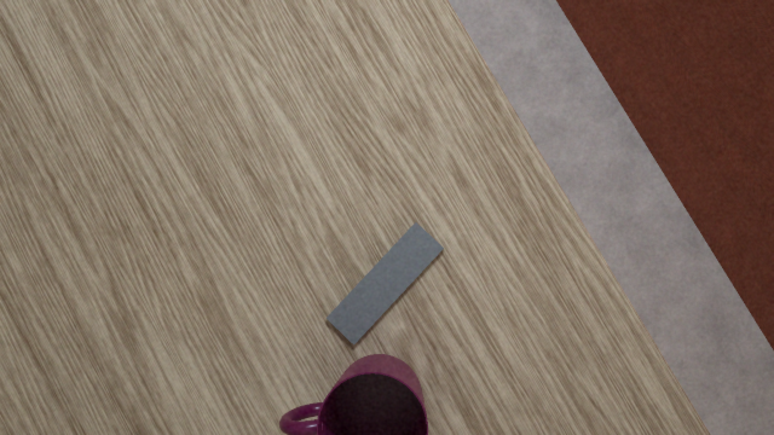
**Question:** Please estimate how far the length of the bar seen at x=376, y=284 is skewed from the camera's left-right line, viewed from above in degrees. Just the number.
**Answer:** 47

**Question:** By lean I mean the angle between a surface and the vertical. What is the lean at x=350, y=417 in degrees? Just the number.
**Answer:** 90

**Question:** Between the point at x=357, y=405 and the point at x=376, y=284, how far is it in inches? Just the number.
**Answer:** 3.8

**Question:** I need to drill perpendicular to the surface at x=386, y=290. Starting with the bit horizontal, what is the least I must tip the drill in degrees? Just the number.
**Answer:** 90

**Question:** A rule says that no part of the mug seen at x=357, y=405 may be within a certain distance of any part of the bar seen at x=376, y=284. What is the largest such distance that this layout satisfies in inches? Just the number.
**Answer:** 0.5

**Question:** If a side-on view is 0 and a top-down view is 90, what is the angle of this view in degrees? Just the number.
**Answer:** 85

